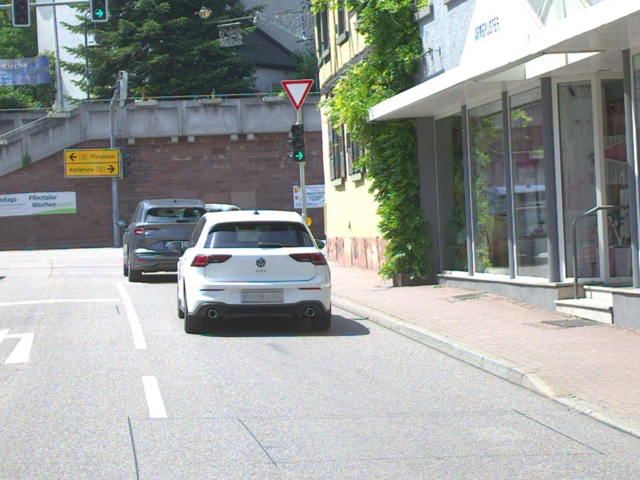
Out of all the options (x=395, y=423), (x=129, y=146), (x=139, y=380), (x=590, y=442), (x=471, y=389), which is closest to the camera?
(x=590, y=442)

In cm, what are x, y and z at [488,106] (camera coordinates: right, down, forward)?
(235, -184, 2392)

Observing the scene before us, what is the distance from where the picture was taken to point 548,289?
2101cm

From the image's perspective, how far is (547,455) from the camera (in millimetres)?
10443

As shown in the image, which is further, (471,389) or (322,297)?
(322,297)

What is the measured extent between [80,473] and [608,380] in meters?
5.32

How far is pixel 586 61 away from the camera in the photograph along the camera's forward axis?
18498mm

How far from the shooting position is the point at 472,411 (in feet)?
41.7

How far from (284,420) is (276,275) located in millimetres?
7415

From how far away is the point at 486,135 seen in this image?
24.3 metres

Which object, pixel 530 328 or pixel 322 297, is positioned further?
pixel 322 297

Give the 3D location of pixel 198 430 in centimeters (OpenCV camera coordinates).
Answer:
(-83, 129, 1176)

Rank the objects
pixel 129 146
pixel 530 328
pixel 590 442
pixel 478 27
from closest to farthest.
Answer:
pixel 590 442 < pixel 530 328 < pixel 478 27 < pixel 129 146

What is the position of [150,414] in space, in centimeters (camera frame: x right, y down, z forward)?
(-125, 128, 1267)

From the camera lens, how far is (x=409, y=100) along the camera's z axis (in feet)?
79.9

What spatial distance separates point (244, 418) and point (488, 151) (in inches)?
488

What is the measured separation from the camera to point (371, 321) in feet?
72.2

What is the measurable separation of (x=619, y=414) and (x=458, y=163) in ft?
47.5

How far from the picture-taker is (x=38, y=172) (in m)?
63.3

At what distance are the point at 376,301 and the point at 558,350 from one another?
27.0 ft

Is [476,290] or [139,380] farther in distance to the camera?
[476,290]

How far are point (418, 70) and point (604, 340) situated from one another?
10450mm

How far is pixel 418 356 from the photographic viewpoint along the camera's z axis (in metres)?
17.2
